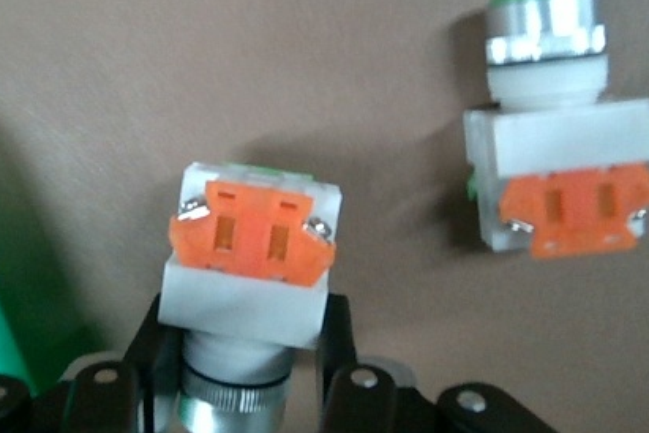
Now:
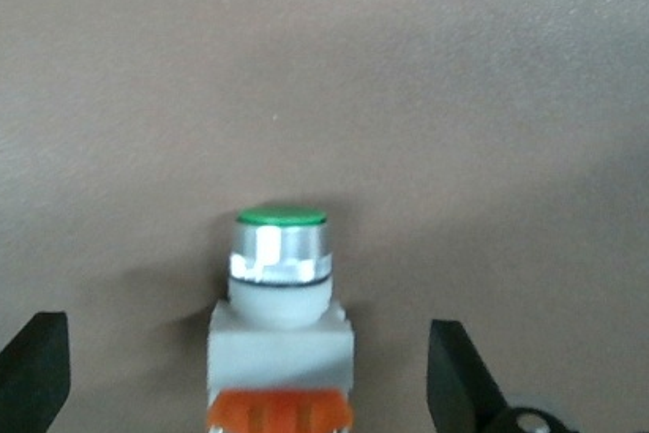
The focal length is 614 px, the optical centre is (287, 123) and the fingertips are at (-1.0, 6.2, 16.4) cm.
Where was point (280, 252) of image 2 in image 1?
[552, 21]
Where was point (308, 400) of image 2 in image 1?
[610, 176]
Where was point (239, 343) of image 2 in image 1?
[526, 124]
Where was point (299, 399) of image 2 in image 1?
[599, 176]
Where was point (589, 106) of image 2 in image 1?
out of view
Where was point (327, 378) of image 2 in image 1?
[627, 151]
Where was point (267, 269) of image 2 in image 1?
[540, 42]
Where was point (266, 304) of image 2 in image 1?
[543, 81]
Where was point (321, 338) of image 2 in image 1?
[613, 110]
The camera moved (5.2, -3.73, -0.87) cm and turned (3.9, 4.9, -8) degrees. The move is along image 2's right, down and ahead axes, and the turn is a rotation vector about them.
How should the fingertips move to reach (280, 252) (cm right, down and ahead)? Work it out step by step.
In image 1: (552, 21)
Lens distortion: small
With the camera's turn undone = (552, 21) rotated by (-3.9, -4.9, 8) degrees = (499, 99)
Disparity in x = 499 - 280 = 219 px
Pixels from centre = 499 - 287 = 212 px
Depth = (focal length · move right - pixels from centre · move ahead) / disparity = (614 · 5.2 - 212 · (-0.87)) / 219 = (3192.8 - (-184.44)) / 219 = 3377.24 / 219 = 15.4 cm
Right of the camera = (x - centre x) · depth / focal length = (280 - 287) · 15.4 / 614 = -0.2 cm
Down from the camera = (y - centre y) · depth / focal length = (252 - 123) · 15.4 / 614 = 3.2 cm
From the fingertips = (right, down, depth) - fingertips = (-0.2, 3.2, 15.4) - (-1.0, 6.2, 16.4) = (0.8, -3.0, -1.0) cm
Would closing now pinch that exact spot? no
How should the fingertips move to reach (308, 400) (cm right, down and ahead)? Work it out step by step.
In image 1: (610, 176)
Lens distortion: small
With the camera's turn undone = (610, 176) rotated by (-3.9, -4.9, 8) degrees = (536, 255)
Disparity in x = 536 - 308 = 228 px
Pixels from centre = 536 - 287 = 249 px
Depth = (focal length · move right - pixels from centre · move ahead) / disparity = (614 · 5.2 - 249 · (-0.87)) / 228 = (3192.8 - (-216.63)) / 228 = 3409.43 / 228 = 15.0 cm
Right of the camera = (x - centre x) · depth / focal length = (308 - 287) · 15.0 / 614 = 0.5 cm
Down from the camera = (y - centre y) · depth / focal length = (400 - 123) · 15.0 / 614 = 6.8 cm
From the fingertips = (right, down, depth) - fingertips = (0.5, 6.8, 15.0) - (-1.0, 6.2, 16.4) = (1.5, 0.6, -1.4) cm
Would closing now pinch that exact spot? yes
